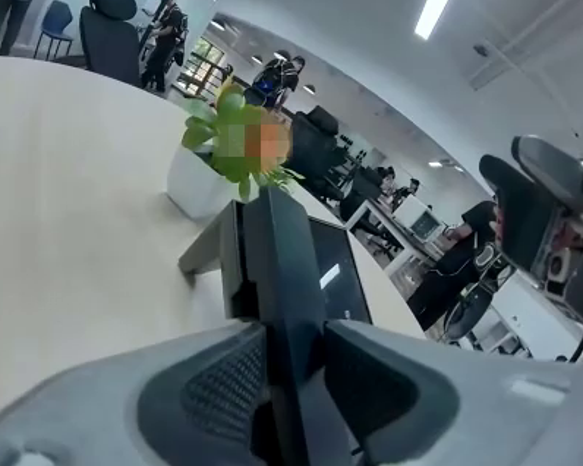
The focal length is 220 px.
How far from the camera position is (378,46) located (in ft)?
9.850

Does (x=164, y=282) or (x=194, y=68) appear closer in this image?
(x=164, y=282)

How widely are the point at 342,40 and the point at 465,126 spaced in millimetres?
2728

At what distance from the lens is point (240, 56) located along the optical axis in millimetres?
4499

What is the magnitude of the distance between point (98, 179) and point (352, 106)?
16.849ft

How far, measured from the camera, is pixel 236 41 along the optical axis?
14.311 ft

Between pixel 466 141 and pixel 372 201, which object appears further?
pixel 466 141

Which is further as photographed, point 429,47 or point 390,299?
point 429,47

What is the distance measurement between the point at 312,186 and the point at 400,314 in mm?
1821

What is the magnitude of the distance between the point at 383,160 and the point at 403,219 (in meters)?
3.200

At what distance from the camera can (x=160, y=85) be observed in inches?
119.25

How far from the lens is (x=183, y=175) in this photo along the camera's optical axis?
0.226 metres

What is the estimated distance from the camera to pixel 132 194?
217 mm

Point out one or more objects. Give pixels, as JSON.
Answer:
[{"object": "handset", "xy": [292, 330]}]

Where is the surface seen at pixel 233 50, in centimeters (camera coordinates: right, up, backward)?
(-149.4, 459.5, -448.1)

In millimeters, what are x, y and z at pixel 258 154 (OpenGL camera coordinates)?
(-31, 72, -196)

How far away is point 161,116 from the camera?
44.3cm

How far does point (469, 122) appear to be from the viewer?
9.823ft
